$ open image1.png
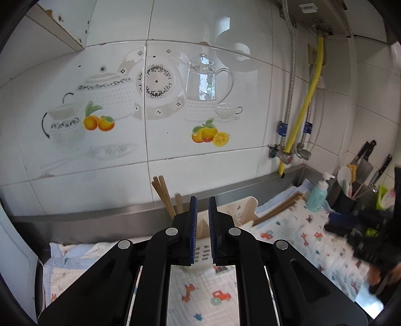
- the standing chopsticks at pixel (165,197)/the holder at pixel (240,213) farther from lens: the holder
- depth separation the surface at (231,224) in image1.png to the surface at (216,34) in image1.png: 0.16 meters
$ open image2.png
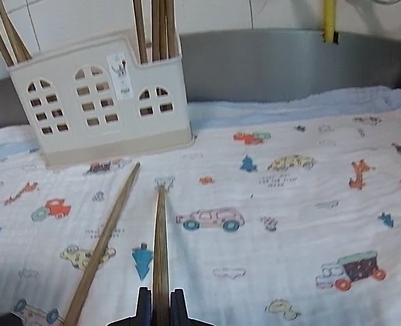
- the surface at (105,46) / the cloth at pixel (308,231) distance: 0.25 meters
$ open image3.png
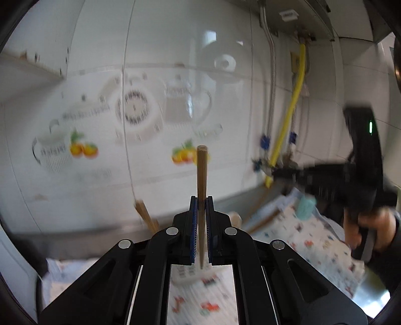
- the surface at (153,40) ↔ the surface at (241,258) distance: 0.36 meters
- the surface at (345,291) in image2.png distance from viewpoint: 0.18 meters
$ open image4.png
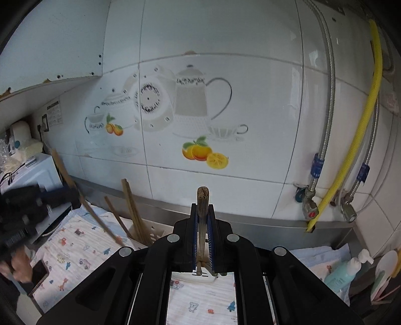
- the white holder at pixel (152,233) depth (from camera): 0.33 meters
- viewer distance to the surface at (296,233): 0.33 meters
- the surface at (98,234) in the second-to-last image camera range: 0.28 meters
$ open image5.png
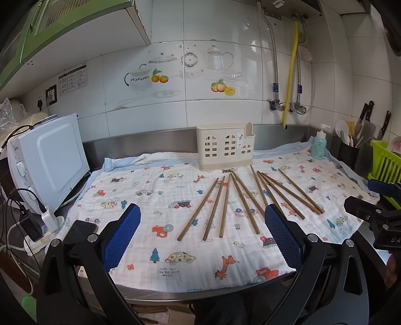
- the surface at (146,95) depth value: 0.52 meters
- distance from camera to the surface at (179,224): 0.30 meters
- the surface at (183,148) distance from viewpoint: 0.61 meters
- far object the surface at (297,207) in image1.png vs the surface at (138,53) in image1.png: the surface at (297,207) in image1.png
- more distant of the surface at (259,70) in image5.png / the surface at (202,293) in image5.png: the surface at (259,70) in image5.png
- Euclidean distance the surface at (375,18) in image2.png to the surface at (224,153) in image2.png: 0.39 meters
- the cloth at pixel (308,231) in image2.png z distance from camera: 0.23 meters
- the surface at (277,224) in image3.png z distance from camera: 0.49 meters
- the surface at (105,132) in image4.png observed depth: 0.36 meters
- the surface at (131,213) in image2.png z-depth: 0.27 meters
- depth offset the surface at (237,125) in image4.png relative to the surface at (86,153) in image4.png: -0.15 meters
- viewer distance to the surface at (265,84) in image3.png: 0.41 meters
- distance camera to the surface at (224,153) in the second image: 0.34 meters
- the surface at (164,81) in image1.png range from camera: 0.26 meters
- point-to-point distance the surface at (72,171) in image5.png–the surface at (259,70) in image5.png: 0.83 meters
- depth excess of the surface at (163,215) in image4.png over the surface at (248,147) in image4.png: 0.11 meters
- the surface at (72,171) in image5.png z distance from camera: 0.40 meters
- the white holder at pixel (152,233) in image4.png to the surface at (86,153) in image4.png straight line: 0.36 meters
